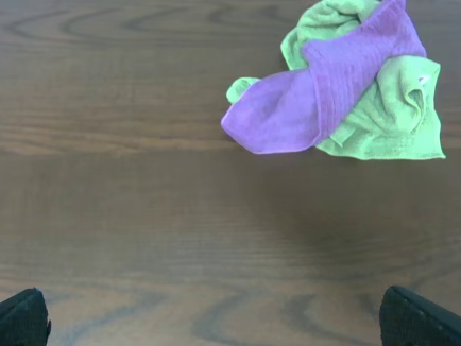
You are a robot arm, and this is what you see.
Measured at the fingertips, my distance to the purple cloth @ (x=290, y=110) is 14.0 inches.
